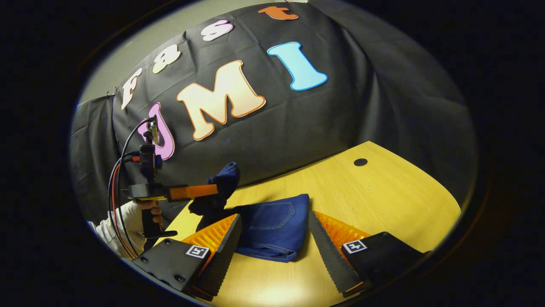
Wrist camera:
### If I'm looking through this camera, how far away is the folded jeans at (272, 228), in centimeters? Tell me briefly.
About 30.2 cm from the camera.

